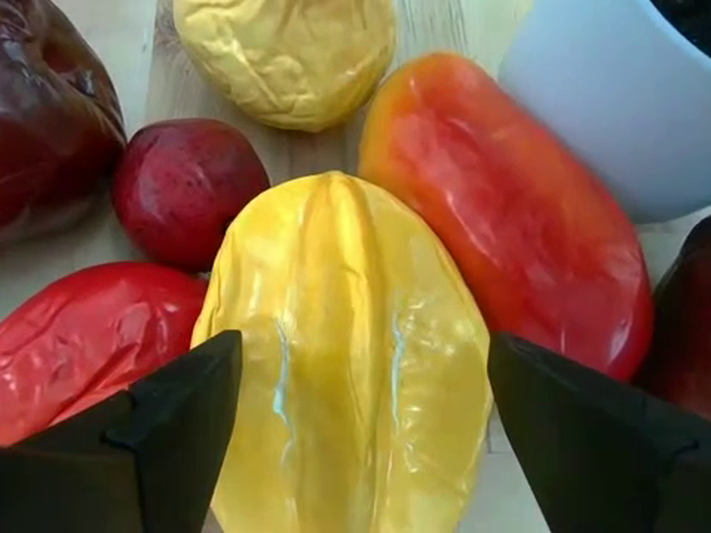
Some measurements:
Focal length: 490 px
Q1. An arrow drawn on the photo from the orange-red fruit located at column 508, row 207 to the small dark red fruit located at column 186, row 186 points which way horizontally, left or right?
A1. Left.

Q2. Which side of the gripper, from the camera's view, would an incorrect description put the red wrinkled pepper located at column 40, row 355 on, left or right?
A2. Right.

Q3. Is it accurate to tell a viewer of this photo that the small dark red fruit located at column 186, row 186 sits on the left side of the red wrinkled pepper located at column 40, row 355?
A3. No.

